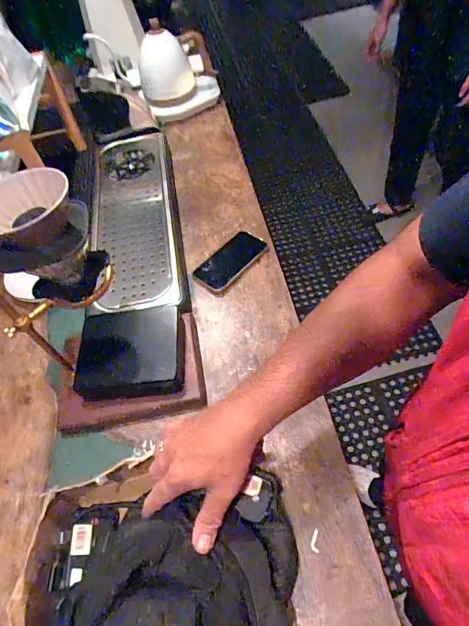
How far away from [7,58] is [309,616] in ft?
3.129

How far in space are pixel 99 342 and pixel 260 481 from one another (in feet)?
1.031

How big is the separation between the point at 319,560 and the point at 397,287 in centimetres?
32.8

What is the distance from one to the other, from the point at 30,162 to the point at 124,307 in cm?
31.8

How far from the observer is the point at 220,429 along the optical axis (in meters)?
0.379

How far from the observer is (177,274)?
67.5 cm

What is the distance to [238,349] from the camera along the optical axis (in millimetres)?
628

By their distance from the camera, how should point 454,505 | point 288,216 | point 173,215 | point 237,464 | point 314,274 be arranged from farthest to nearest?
point 314,274
point 288,216
point 173,215
point 237,464
point 454,505

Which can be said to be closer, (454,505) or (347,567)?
(454,505)

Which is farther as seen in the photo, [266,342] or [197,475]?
[266,342]

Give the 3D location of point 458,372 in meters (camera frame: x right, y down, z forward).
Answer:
(0.178, 0.047, 0.312)

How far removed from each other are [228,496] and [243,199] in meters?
0.616

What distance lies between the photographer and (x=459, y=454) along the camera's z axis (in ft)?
0.957

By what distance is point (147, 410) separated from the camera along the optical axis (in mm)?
569

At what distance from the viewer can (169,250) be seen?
2.331ft

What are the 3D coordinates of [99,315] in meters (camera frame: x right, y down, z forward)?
(-0.210, 0.004, 0.613)

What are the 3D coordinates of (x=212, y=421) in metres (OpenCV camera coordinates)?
(-0.022, 0.106, 0.384)

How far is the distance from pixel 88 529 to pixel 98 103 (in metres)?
0.851

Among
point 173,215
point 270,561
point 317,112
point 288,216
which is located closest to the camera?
point 270,561

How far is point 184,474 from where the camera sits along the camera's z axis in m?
0.382

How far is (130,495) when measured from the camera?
0.509 metres

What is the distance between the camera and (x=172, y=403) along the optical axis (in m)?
0.569

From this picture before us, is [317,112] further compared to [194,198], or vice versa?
[194,198]
